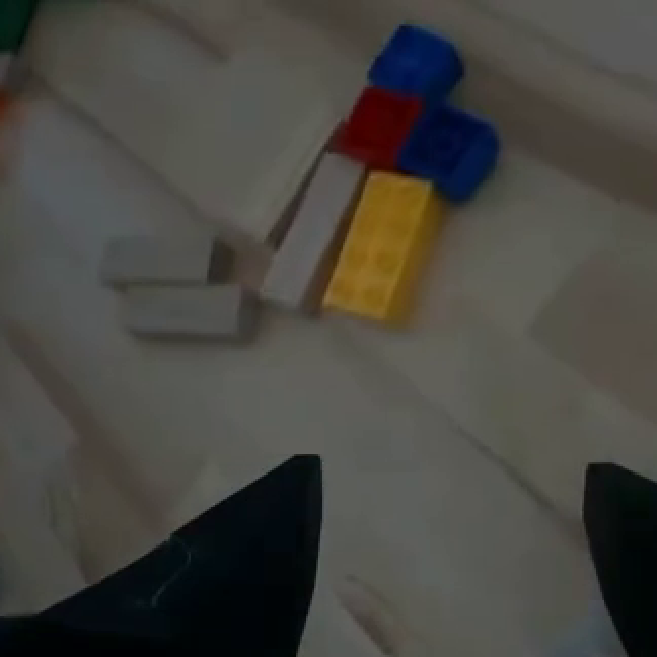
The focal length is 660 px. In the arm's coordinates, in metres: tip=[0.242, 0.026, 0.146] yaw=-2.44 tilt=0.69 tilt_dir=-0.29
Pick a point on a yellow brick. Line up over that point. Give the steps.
Yellow brick: at (400, 205)
Where the gripper would land: (597, 495)
Offset right in the picture ≈ -0.075 m
Offset up in the picture ≈ 0.125 m
Picture right, in the arm's axes = (cos(yaw), sin(yaw)) = (cos(-2.44), sin(-2.44)) = (-0.764, -0.645)
Picture up, in the arm's axes = (-sin(yaw), cos(yaw)) = (0.645, -0.764)
Move = offset right · picture right + offset up · picture up = -0.075 · (-0.764, -0.645) + 0.125 · (0.645, -0.764) = (0.138, -0.047) m
New position = tip + move = (0.242, 0.026) + (0.138, -0.047) = (0.380, -0.021) m
Length of the move = √(0.138² + (-0.047)²) = 0.146 m
Already lined up (within 0.02 m)? 0.146 ≥ 0.02, so no
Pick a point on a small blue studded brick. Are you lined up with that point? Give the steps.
Small blue studded brick: at (455, 144)
Where the gripper would land: (597, 495)
Offset right in the picture ≈ -0.049 m
Offset up in the picture ≈ 0.147 m
Picture right, in the arm's axes = (cos(yaw), sin(yaw)) = (cos(-2.44), sin(-2.44)) = (-0.764, -0.645)
Picture up, in the arm's axes = (-sin(yaw), cos(yaw)) = (0.645, -0.764)
Move = offset right · picture right + offset up · picture up = -0.049 · (-0.764, -0.645) + 0.147 · (0.645, -0.764) = (0.132, -0.081) m
New position = tip + move = (0.242, 0.026) + (0.132, -0.081) = (0.374, -0.055) m
Length of the move = √(0.132² + (-0.081)²) = 0.155 m
Lined up (within 0.02 m)? 0.155 ≥ 0.02, so no
